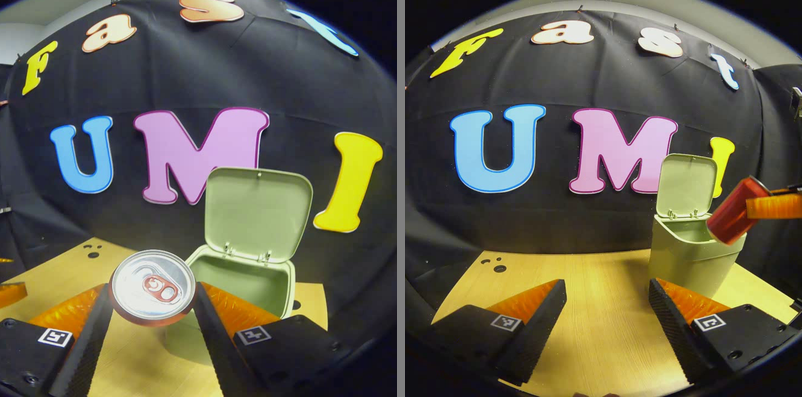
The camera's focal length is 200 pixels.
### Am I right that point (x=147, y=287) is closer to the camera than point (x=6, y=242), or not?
Yes

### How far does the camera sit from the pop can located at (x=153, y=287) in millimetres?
The camera is 119 mm from the pop can located at (x=153, y=287).

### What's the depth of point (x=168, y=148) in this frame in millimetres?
Close to 483 mm.

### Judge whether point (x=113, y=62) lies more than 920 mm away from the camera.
No

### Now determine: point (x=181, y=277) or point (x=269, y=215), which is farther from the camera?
Farther: point (x=269, y=215)

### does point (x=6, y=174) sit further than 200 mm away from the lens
Yes

